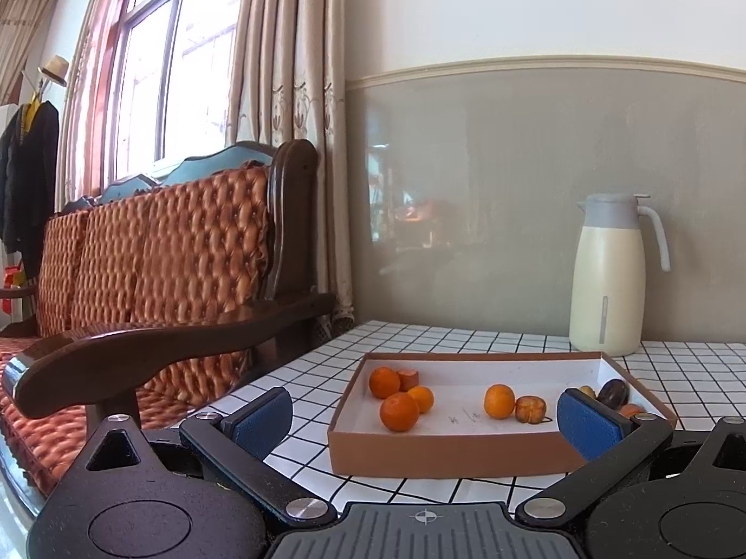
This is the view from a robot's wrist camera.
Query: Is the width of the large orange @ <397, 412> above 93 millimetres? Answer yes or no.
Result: no
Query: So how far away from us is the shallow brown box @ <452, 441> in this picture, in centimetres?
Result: 33.2 centimetres
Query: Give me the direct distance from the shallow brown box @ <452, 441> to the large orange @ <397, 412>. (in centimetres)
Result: 9.8 centimetres
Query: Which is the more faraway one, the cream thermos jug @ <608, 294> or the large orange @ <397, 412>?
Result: the cream thermos jug
